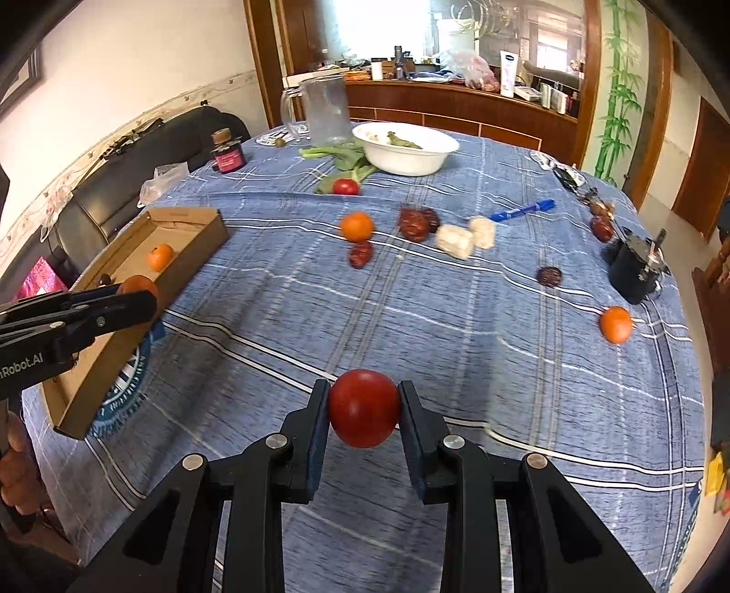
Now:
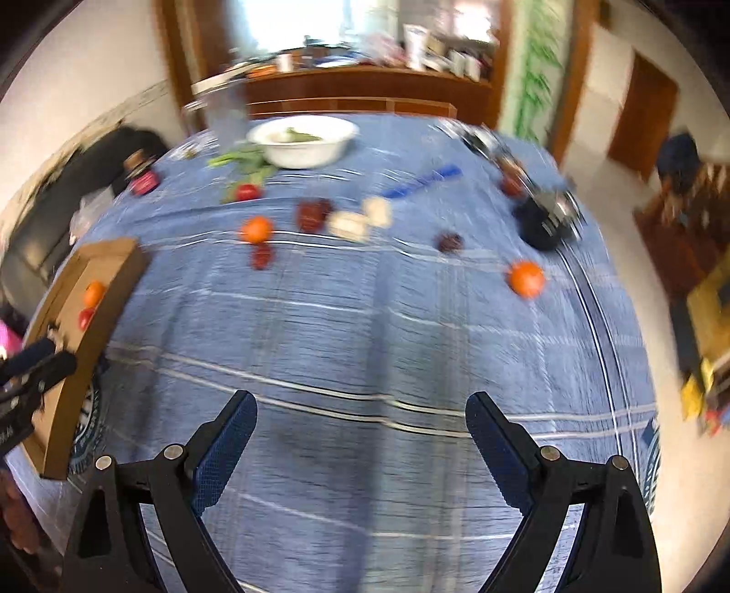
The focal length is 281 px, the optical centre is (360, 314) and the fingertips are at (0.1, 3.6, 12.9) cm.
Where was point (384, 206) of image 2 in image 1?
[489, 228]
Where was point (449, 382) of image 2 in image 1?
[540, 418]
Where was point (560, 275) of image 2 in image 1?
[642, 326]
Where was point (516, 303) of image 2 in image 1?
[605, 347]
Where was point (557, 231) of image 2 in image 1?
[646, 282]
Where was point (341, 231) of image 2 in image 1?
[446, 245]
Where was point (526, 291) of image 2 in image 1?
[615, 336]
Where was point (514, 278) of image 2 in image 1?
[605, 321]
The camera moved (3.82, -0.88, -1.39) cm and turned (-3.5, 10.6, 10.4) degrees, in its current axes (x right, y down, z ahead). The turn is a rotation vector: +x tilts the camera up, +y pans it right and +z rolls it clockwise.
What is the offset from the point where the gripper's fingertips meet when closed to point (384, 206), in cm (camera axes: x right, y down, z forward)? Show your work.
In image 1: (489, 228)
Lens distortion: too large to triangulate
Depth ≈ 27.3 cm
Right of the camera ≈ 2.4 cm
Down from the camera ≈ -11.1 cm
From the fingertips = (right, down, depth) - fingertips = (2.4, -11.1, 27.3) - (0.1, 3.6, 12.9) = (2.3, -14.7, 14.4) cm
Is that point where the fingertips would close? no
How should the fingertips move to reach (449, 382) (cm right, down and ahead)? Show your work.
In image 1: (540, 418)
Lens distortion: too large to triangulate
Depth ≈ 19.1 cm
Right of the camera ≈ 6.4 cm
Down from the camera ≈ 4.9 cm
From the fingertips = (right, down, depth) - fingertips = (6.4, 4.9, 19.1) - (0.1, 3.6, 12.9) = (6.3, 1.3, 6.2) cm
Is that point where the fingertips would close? no
